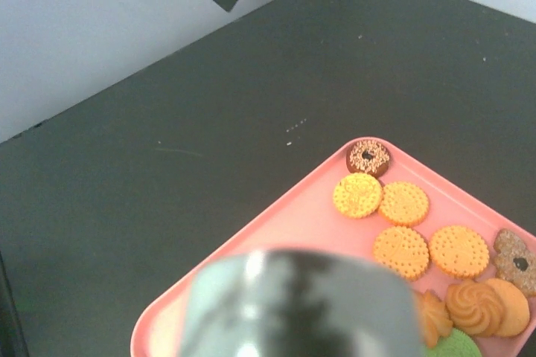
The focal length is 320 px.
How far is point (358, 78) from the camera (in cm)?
43.0
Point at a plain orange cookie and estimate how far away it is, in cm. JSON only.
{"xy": [515, 323], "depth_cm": 23.5}
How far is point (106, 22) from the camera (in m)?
0.487
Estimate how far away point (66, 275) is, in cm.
31.0
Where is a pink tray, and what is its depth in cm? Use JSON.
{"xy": [300, 223], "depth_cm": 31.1}
